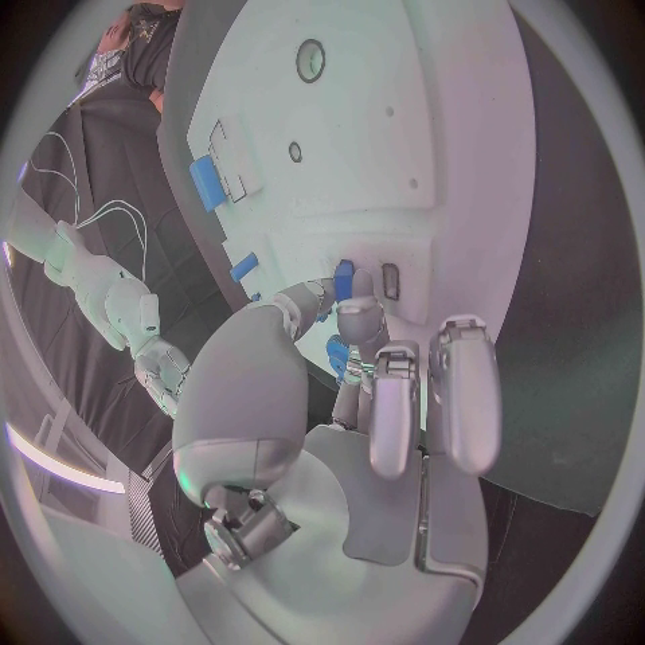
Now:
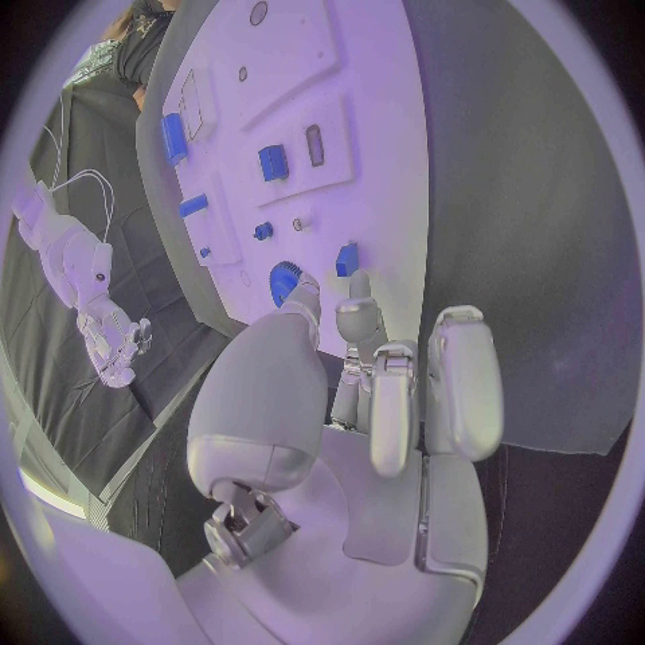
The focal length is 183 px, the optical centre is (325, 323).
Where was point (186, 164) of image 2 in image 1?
[226, 210]
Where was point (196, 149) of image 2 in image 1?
[238, 201]
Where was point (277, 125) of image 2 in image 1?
[346, 238]
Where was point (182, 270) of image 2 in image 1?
[223, 282]
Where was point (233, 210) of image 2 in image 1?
[287, 277]
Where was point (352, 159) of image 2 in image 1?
[428, 309]
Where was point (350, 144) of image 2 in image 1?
[428, 298]
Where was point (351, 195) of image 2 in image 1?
[419, 330]
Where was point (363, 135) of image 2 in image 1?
[444, 292]
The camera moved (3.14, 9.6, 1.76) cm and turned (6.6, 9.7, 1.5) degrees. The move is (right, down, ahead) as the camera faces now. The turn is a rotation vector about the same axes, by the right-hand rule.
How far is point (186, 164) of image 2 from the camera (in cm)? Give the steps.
Match in image 1: (226, 210)
Lens distortion: too large to triangulate
Depth by eye ≈ 20.5 cm
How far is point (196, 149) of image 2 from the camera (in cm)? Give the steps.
Match in image 1: (238, 201)
Lens distortion: too large to triangulate
Depth by eye ≈ 17.7 cm
